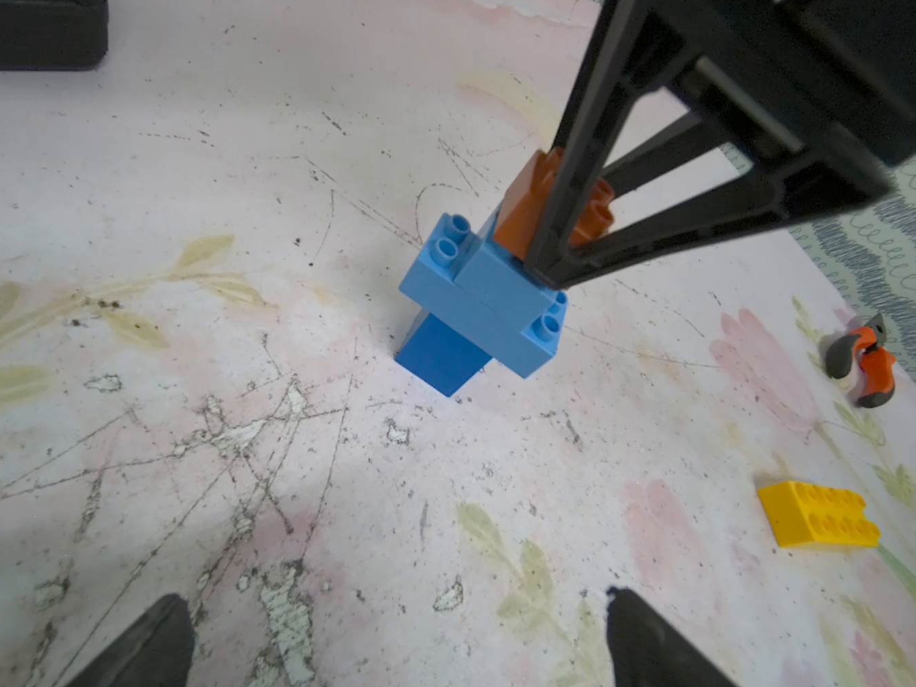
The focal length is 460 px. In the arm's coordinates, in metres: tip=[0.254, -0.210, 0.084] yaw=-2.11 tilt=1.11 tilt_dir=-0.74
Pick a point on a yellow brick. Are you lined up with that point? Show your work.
Yellow brick: at (814, 514)
Going straight down, the gripper lands at: (316, 646)
Gap right in the picture ≈ 0.275 m
Gap up in the picture ≈ 0.067 m
Picture right, in the arm's axes = (cos(yaw), sin(yaw)) = (cos(-2.11), sin(-2.11)) = (-0.513, -0.858)
Picture up, in the arm's axes = (-sin(yaw), cos(yaw)) = (0.858, -0.513)
Move = gap right · picture right + gap up · picture up = 0.275 · (-0.513, -0.858) + 0.067 · (0.858, -0.513) = (-0.084, -0.270) m
Target = tip + move = (0.254, -0.210) + (-0.084, -0.270) = (0.170, -0.480) m
Length of the move = √((-0.084)² + (-0.270)²) = 0.283 m
Lined up (within 0.02 m)? 0.283 ≥ 0.02, so no
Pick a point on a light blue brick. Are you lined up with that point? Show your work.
Light blue brick: at (523, 349)
Going straight down, the gripper lands at: (316, 646)
Gap right in the picture ≈ 0.058 m
Gap up in the picture ≈ 0.090 m
Picture right, in the arm's axes = (cos(yaw), sin(yaw)) = (cos(-2.11), sin(-2.11)) = (-0.513, -0.858)
Picture up, in the arm's axes = (-sin(yaw), cos(yaw)) = (0.858, -0.513)
Move = gap right · picture right + gap up · picture up = 0.058 · (-0.513, -0.858) + 0.090 · (0.858, -0.513) = (0.047, -0.096) m
Target = tip + move = (0.254, -0.210) + (0.047, -0.096) = (0.301, -0.306) m
Length of the move = √(0.047² + (-0.096)²) = 0.107 m
Lined up (within 0.02 m)? 0.107 ≥ 0.02, so no
